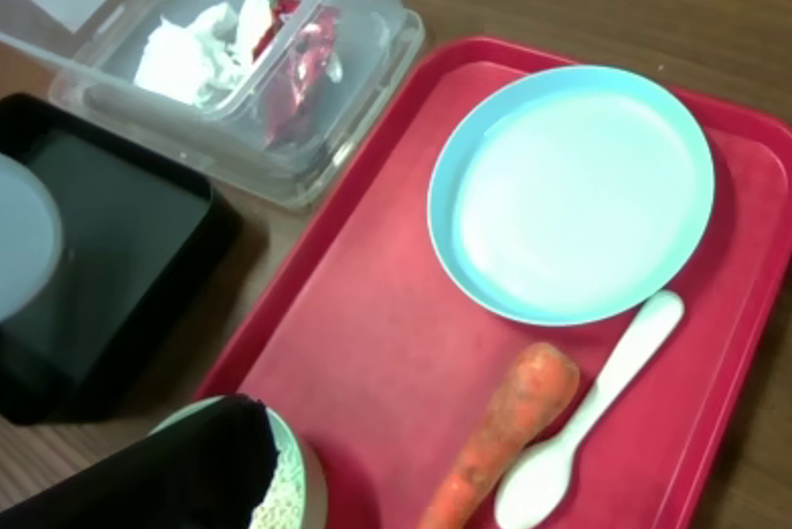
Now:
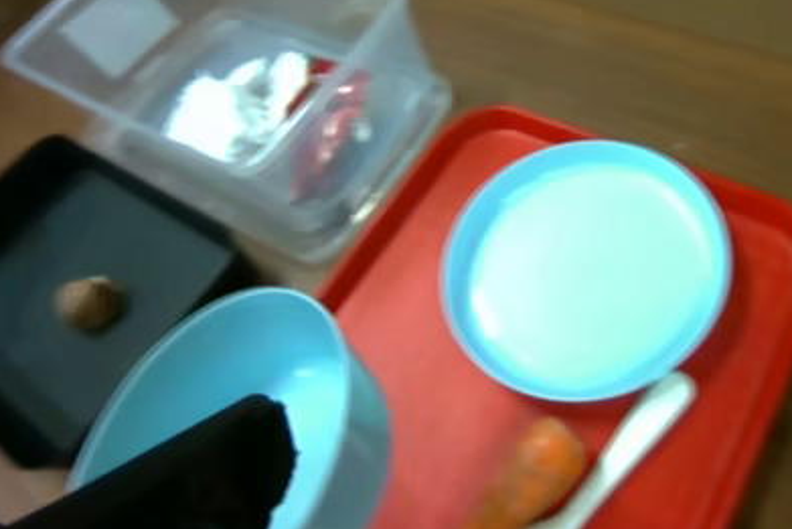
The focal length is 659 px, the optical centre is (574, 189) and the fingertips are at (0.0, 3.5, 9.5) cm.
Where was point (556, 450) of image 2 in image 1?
[550, 373]
